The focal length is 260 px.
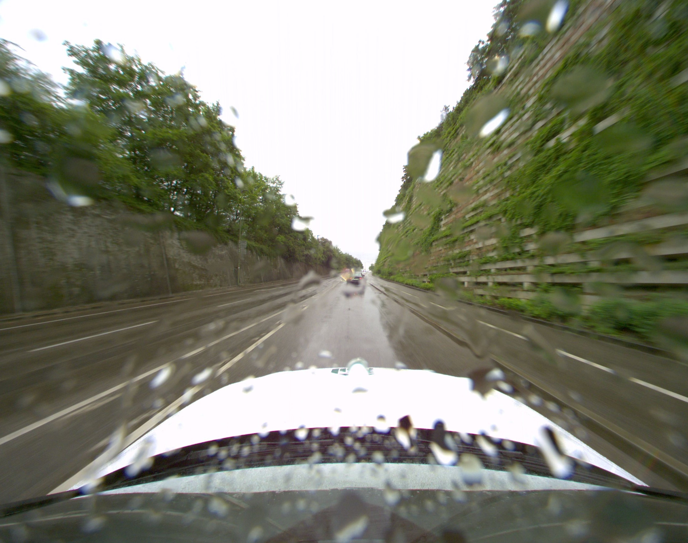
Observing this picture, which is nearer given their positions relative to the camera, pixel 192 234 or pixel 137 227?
pixel 137 227

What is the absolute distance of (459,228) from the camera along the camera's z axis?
1632 centimetres

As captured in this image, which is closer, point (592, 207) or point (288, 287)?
point (592, 207)

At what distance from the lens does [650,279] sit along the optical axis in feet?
18.1

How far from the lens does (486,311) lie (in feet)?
28.8

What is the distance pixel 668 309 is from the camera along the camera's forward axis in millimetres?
4475

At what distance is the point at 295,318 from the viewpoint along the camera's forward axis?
828 cm

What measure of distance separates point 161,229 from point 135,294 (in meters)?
4.25

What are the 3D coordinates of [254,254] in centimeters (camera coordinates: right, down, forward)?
(-933, -150, 2547)

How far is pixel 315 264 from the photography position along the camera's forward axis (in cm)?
5213

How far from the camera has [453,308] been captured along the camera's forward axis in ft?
31.8

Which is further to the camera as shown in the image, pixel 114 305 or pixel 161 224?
pixel 161 224

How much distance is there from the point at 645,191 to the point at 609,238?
1183 mm

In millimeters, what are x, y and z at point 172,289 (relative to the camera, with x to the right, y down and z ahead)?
(-9902, 1083, 14498)

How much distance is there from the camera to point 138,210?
13279 mm

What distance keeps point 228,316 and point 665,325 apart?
10.2 meters

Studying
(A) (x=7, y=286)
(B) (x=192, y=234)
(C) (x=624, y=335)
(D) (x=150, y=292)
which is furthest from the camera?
(B) (x=192, y=234)

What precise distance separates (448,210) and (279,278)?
20.0m

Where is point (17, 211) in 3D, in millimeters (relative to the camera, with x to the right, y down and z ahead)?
(-11054, -1923, 8576)

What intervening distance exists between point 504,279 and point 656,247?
5.18 meters

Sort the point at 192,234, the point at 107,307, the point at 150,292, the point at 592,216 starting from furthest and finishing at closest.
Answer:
the point at 192,234, the point at 150,292, the point at 107,307, the point at 592,216

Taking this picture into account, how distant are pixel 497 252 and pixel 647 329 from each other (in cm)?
731

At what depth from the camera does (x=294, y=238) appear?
124 feet
